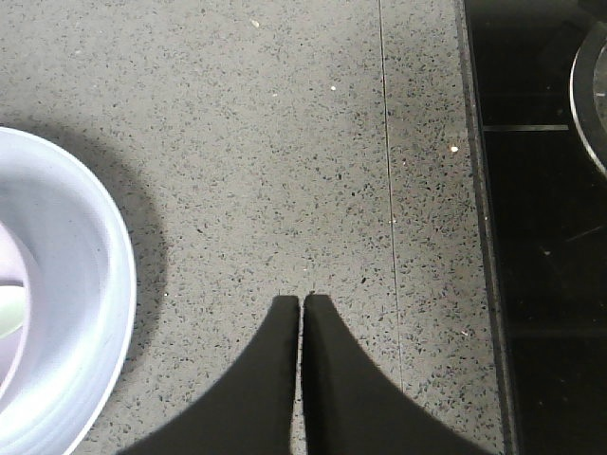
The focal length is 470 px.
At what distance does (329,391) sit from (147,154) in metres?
0.272

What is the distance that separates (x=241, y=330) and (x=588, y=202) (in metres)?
0.225

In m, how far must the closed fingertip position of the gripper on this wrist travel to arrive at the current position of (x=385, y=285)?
0.171

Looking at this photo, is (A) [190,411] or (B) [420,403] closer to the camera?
(A) [190,411]

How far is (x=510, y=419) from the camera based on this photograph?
25.7 centimetres

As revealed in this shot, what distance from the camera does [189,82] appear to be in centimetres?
33.1

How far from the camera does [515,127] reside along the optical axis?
309 millimetres

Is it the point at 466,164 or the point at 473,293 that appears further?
the point at 466,164

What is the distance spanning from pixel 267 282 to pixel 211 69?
0.521 ft

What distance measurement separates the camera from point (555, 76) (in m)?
0.318

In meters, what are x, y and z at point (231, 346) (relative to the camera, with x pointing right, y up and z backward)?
(-0.042, -0.079, -0.275)

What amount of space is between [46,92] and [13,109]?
0.082 ft

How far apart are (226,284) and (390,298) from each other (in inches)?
3.93

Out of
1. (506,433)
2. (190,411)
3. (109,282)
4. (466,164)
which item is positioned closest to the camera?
(190,411)

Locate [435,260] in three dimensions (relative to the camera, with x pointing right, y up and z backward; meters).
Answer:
(0.081, -0.029, -0.287)

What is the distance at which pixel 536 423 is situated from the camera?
0.832 feet

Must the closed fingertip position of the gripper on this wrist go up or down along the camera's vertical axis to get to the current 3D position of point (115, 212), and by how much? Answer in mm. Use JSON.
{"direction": "up", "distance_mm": 30}

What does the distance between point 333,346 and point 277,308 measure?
0.019m

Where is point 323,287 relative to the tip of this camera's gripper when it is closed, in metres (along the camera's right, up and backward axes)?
(0.012, -0.016, -0.164)

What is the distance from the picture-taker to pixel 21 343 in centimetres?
22.6

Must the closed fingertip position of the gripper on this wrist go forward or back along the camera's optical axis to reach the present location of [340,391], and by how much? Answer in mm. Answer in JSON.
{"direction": "back", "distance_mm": 46}

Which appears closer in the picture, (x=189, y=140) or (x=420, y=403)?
(x=420, y=403)

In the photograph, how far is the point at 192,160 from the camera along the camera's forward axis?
1.026ft

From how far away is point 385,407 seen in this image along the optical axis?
7.0 centimetres

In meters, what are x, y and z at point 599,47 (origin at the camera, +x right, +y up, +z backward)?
(0.198, 0.110, -0.314)

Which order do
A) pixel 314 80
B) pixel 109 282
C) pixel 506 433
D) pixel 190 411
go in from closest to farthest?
pixel 190 411 → pixel 506 433 → pixel 109 282 → pixel 314 80

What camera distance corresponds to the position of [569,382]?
259mm
